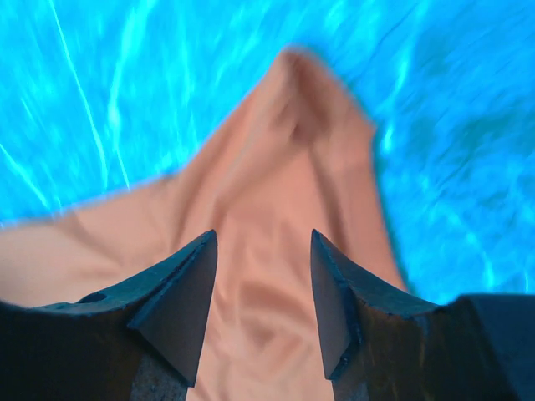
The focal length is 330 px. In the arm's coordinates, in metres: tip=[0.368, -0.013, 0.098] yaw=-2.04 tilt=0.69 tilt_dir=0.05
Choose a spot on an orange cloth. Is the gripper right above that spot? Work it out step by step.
Orange cloth: at (285, 170)
Going straight down, the gripper lands at: (315, 193)
Error right in the picture ≈ -0.020 m
Error up in the picture ≈ 0.015 m
Picture right, in the arm's axes = (cos(yaw), sin(yaw)) = (cos(-2.04), sin(-2.04)) = (-0.452, -0.892)
Picture up, in the arm's axes = (-sin(yaw), cos(yaw)) = (0.892, -0.452)
Move = error right × picture right + error up × picture up = -0.020 × (-0.452, -0.892) + 0.015 × (0.892, -0.452) = (0.022, 0.011) m
Target = tip + move = (0.368, -0.013) + (0.022, 0.011) = (0.390, -0.002) m
Length of the move = √(0.022² + 0.011²) = 0.025 m
Lined up (within 0.02 m)? 0.025 ≥ 0.02, so no
